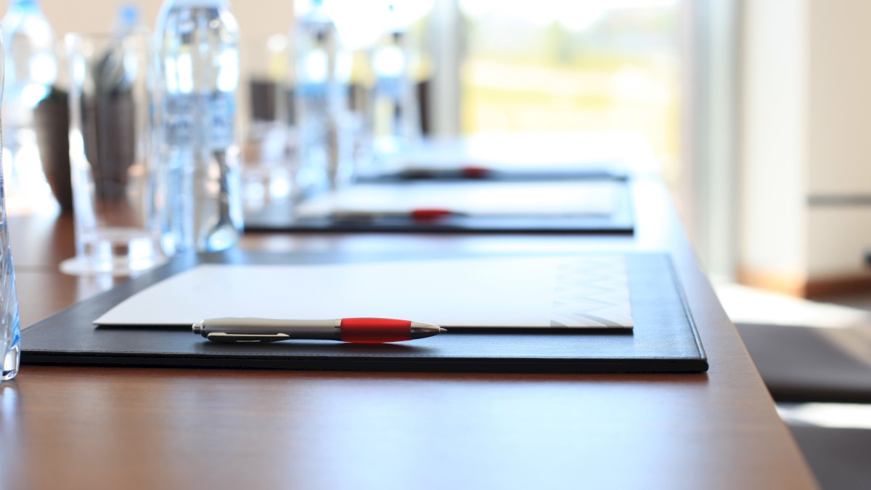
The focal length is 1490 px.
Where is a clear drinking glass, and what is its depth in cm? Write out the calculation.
Location: (112, 155)
Edge pixels: (106, 35), (117, 274)
Span in the image = sqrt((117 - 106)^2 + (274 - 35)^2) = 239 px
True span ≈ 17.1 cm
Depth = focal length * true span / span in the image = 1490 * 17.1 / 239 = 106.6 cm
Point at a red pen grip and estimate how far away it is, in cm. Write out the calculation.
Location: (374, 330)
Edge pixels: (340, 329), (410, 330)
Span in the image = sqrt((410 - 340)^2 + (330 - 329)^2) = 70 px
True span ≈ 3.6 cm
Depth = focal length * true span / span in the image = 1490 * 3.6 / 70 = 76.6 cm
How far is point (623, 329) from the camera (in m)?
0.80
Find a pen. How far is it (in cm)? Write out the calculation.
Location: (313, 330)
Edge pixels: (193, 329), (446, 330)
Span in the image = sqrt((446 - 193)^2 + (330 - 329)^2) = 253 px
True span ≈ 13.3 cm
Depth = focal length * true span / span in the image = 1490 * 13.3 / 253 = 78.3 cm
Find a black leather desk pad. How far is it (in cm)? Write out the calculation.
Location: (445, 350)
Edge pixels: (22, 334), (696, 334)
Span in the image = 696 - 22 = 674 px
True span ≈ 35.1 cm
Depth = focal length * true span / span in the image = 1490 * 35.1 / 674 = 77.6 cm
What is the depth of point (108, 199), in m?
1.06
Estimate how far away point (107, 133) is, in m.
1.06
